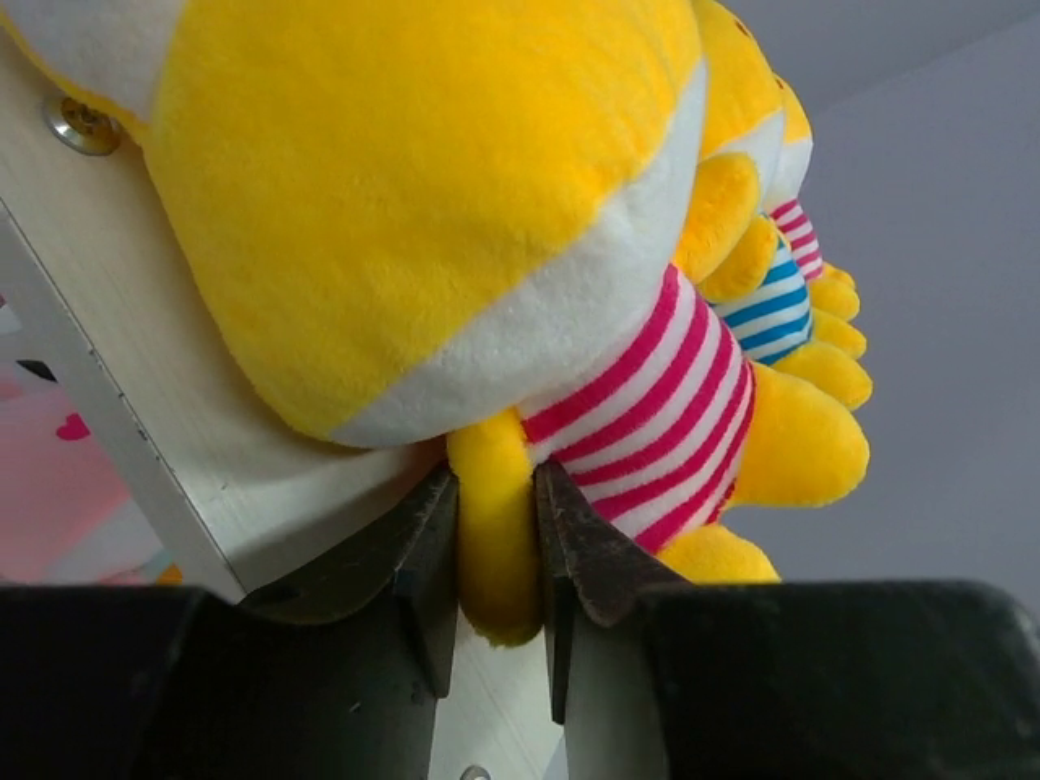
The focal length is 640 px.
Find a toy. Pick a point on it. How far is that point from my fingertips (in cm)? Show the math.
Where the fingertips would meet: at (499, 468), depth ≈ 14.9 cm
Toy: at (472, 268), depth ≈ 9.8 cm
Forward = object depth − fingertip depth = 9.8 − 14.9 = -5.1 cm
Right of the fingertips ≈ -0.2 cm
Down from the fingertips ≈ -3.6 cm
Straight-line distance = √(forward² + right² + down²) = √((-5.1)² + (-0.2)² + (-3.6)²) = 6.2 cm
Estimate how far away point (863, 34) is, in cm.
64.2
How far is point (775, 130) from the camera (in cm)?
25.5
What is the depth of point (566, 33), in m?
0.10
